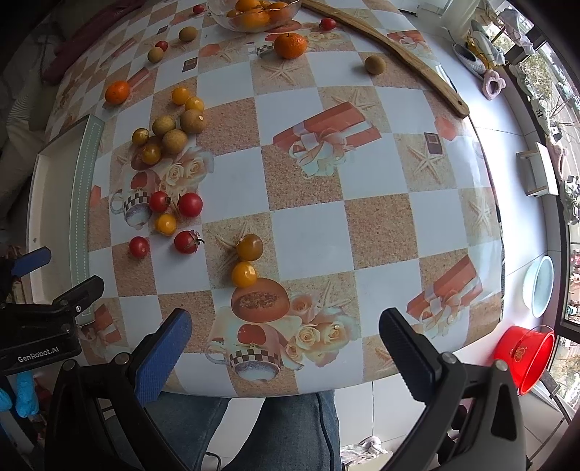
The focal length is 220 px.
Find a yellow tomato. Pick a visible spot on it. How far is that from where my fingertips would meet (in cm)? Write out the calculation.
Where the fingertips would meet: at (286, 308), depth ≈ 12.9 cm
Yellow tomato: at (244, 275), depth ≈ 18.1 cm
Forward = object depth - fingertip depth = 18.1 - 12.9 = 5.2 cm
Right of the fingertips ≈ -3.4 cm
Down from the fingertips ≈ -1.3 cm
Distance = √(forward² + right² + down²) = √(5.2² + (-3.4)² + (-1.3)²) = 6.3 cm
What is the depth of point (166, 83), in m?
0.20
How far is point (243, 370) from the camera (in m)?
0.19
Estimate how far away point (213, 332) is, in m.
0.20
